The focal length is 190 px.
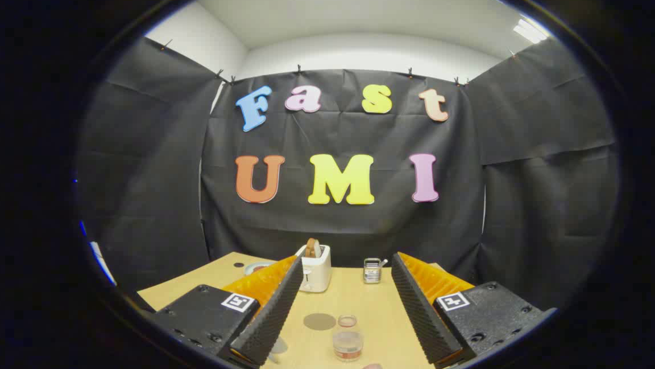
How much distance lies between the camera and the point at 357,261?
0.89m

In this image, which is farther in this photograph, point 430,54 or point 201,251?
point 430,54

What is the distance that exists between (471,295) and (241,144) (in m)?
1.27

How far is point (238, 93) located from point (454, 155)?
159.1cm

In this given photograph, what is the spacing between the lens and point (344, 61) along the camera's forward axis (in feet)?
3.80

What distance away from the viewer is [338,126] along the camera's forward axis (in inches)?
40.44

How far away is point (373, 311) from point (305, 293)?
248 mm

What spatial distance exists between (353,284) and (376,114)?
101.8 cm

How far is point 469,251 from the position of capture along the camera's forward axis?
811mm

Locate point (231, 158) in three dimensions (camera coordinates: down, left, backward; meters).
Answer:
(-0.190, 0.630, -1.089)

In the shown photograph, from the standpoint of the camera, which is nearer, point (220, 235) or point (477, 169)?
point (477, 169)

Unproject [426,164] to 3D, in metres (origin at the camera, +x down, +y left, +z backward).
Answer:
(-0.128, -0.537, -0.909)

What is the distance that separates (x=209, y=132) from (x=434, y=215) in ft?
5.06

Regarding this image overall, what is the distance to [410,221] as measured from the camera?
34.80 inches

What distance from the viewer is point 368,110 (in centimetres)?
102.5

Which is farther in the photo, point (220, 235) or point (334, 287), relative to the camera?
point (220, 235)

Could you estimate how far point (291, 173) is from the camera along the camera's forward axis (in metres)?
1.01

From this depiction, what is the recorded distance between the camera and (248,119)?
1117 mm

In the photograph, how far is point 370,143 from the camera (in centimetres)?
99.3

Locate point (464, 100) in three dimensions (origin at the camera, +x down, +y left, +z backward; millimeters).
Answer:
(-695, -949, -921)

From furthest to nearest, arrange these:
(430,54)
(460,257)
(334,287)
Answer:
(430,54) > (460,257) > (334,287)

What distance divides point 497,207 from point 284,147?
1308 millimetres

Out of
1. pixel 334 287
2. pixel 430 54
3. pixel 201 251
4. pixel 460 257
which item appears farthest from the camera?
pixel 430 54
